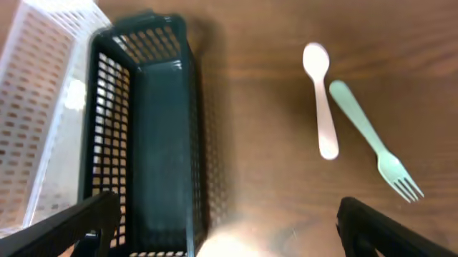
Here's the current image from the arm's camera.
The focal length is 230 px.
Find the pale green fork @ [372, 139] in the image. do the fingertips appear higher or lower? Lower
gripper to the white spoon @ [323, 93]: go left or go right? Right
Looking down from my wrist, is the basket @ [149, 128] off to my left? Yes
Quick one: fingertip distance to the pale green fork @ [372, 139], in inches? Around 10 inches
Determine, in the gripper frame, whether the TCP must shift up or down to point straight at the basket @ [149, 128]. Down
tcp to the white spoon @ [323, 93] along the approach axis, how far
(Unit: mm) Around 224 millimetres
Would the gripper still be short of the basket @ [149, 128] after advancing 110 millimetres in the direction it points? Yes
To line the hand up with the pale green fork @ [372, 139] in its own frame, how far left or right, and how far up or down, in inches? 7 inches right, then 2 inches down
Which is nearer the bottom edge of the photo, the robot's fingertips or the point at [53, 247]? The point at [53, 247]
